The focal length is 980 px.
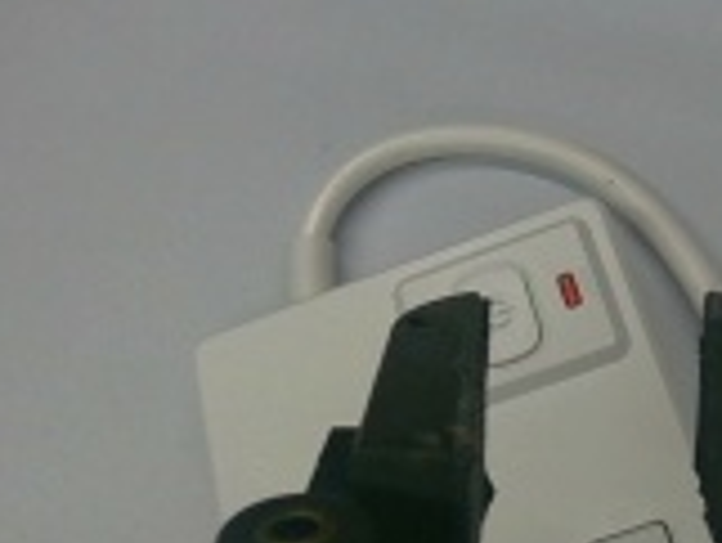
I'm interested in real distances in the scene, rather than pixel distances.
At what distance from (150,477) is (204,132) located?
0.09m

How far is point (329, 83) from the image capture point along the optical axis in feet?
0.80

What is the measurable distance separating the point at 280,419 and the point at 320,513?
0.11 m

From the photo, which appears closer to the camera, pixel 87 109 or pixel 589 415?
pixel 589 415

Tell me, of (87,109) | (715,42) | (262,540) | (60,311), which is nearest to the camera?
(262,540)

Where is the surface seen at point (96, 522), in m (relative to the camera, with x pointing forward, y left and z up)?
(0.219, 0.056, -0.054)

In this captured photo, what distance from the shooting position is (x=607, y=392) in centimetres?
16.3

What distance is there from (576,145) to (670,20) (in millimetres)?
39

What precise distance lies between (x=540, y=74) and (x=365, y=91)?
0.04 m

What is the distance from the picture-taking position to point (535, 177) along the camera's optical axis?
0.21 meters

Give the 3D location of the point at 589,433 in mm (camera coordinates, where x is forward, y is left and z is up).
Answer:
(162, -39, -27)

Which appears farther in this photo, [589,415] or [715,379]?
[589,415]

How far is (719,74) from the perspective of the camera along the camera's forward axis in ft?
0.67

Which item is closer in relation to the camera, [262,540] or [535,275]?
[262,540]

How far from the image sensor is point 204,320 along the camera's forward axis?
22.9 centimetres

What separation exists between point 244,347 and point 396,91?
0.08 meters

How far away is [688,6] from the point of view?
0.21 m

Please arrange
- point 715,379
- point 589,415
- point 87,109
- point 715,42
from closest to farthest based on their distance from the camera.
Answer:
point 715,379
point 589,415
point 715,42
point 87,109

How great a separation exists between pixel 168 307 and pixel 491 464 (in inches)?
3.85

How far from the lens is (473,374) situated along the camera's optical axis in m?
0.09

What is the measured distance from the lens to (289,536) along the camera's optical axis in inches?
2.91

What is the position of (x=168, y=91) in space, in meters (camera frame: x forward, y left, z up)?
(0.260, 0.048, 0.045)

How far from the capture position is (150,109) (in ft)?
0.85
